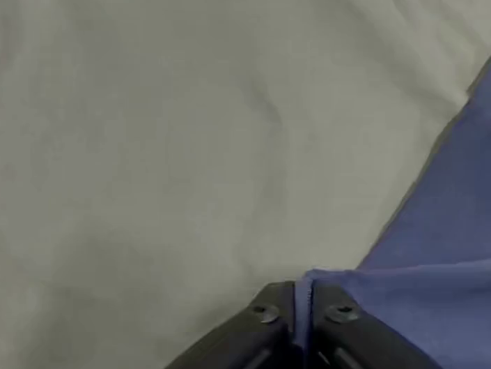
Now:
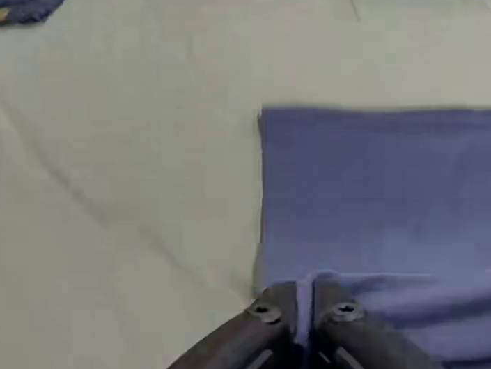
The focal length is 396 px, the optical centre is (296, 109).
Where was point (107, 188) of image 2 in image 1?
out of view
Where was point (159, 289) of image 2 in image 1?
[302, 17]
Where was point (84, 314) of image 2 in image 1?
[179, 27]
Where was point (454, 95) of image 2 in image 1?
out of view
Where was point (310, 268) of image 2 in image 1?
out of view
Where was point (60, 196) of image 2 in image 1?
out of view
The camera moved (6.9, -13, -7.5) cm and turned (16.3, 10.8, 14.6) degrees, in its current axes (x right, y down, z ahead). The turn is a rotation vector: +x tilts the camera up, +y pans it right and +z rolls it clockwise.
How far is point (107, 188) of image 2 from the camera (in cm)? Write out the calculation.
Match in image 1: out of view, so can't triangulate
Depth ≈ 37.6 cm
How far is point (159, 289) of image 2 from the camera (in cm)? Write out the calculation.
Match in image 1: (302, 17)
Lens distortion: too large to triangulate
Depth ≈ 29.1 cm
